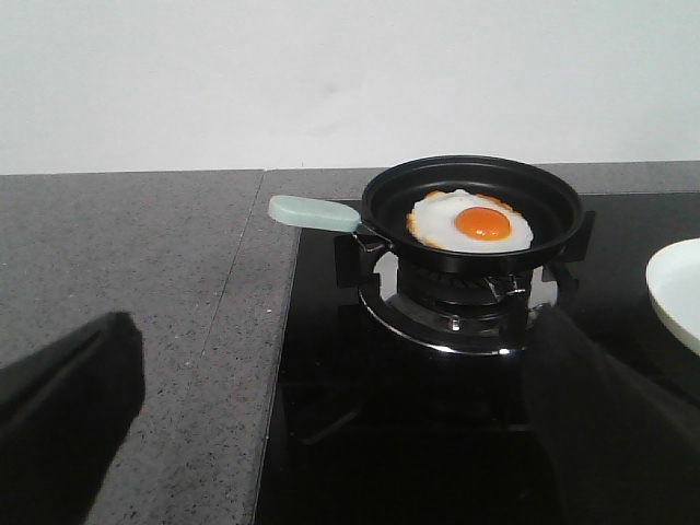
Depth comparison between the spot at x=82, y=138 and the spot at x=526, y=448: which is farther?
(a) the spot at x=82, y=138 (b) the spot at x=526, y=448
a

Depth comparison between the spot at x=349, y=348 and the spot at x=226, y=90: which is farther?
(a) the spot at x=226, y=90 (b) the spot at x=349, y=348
a

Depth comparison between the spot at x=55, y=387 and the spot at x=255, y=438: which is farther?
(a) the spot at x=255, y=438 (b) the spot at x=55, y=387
a

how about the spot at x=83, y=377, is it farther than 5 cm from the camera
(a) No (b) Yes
b

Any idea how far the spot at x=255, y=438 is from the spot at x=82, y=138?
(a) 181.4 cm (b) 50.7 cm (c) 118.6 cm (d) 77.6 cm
b

